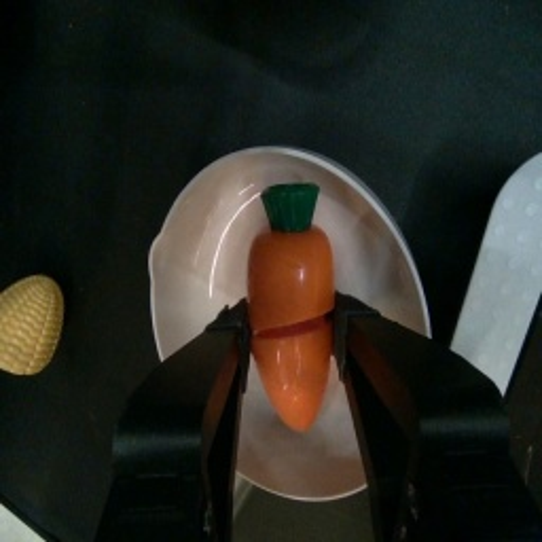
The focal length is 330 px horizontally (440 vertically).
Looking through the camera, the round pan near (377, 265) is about 0.143 meters away.
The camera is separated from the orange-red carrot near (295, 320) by 0.126 meters.
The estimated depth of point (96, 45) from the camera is 0.175 meters.
